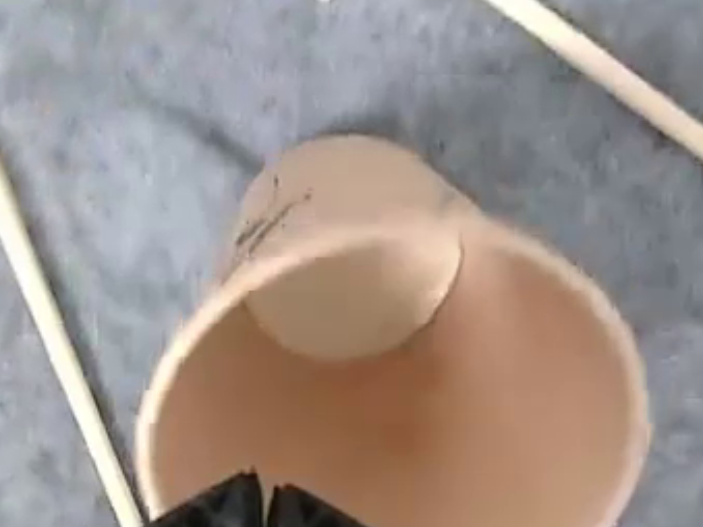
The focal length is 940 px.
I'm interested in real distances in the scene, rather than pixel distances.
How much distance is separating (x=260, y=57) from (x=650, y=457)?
13.9cm

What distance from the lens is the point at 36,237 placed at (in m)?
0.222

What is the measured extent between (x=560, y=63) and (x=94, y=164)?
0.349 ft

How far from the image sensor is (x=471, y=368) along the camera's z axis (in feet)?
0.671

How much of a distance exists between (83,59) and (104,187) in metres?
0.029

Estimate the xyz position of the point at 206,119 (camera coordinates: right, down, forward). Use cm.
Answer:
(-3.3, -3.2, 21.4)

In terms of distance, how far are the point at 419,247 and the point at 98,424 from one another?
91 mm

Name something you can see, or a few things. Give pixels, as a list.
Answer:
- paper cup (482, 422)

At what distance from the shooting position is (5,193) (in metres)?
0.218

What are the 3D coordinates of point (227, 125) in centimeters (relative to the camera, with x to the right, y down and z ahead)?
(-2.8, -3.1, 21.4)

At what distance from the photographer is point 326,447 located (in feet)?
0.659

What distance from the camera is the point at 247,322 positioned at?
0.224 m

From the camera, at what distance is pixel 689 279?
22.7 cm

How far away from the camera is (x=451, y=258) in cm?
22.3

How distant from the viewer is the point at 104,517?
244mm
